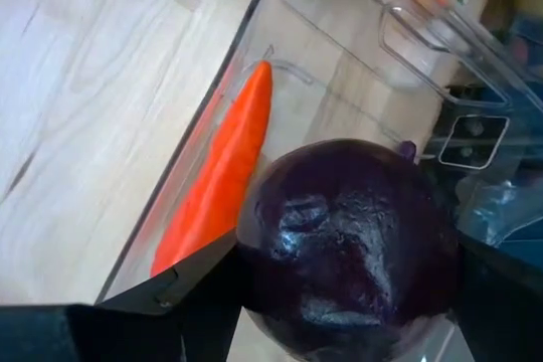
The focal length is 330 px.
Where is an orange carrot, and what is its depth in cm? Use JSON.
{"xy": [206, 215], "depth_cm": 18.9}
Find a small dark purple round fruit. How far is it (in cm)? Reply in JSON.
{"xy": [347, 232], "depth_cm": 7.3}
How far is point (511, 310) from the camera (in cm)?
6.4
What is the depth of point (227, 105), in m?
0.21
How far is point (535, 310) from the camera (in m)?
0.06
